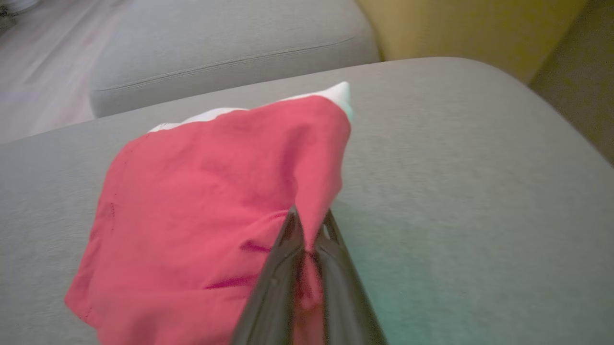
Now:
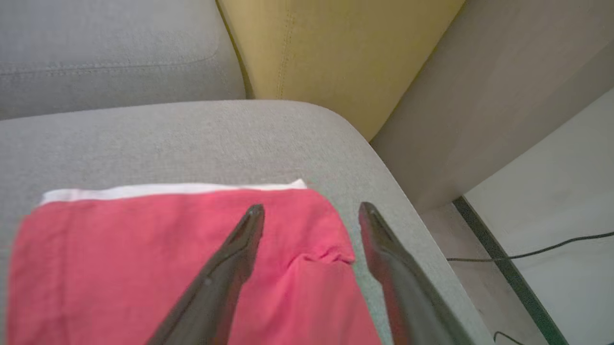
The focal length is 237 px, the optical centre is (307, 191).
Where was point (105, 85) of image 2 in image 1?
[284, 65]
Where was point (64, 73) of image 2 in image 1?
[260, 58]
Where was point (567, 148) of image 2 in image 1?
out of view
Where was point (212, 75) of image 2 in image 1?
[359, 50]
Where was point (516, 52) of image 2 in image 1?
out of view
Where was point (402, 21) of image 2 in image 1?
out of view
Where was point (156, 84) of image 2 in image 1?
[318, 61]
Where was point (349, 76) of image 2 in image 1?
[495, 31]
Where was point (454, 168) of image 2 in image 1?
out of view
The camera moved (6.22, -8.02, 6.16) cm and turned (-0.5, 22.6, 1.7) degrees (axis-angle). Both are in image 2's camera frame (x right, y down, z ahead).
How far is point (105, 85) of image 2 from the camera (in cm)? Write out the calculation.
Same point in image 1: (284, 65)
Lens distortion: too large to triangulate
Depth ≈ 29.3 cm
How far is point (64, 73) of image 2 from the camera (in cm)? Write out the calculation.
Same point in image 1: (260, 58)
Lens distortion: too large to triangulate
Depth ≈ 27.1 cm
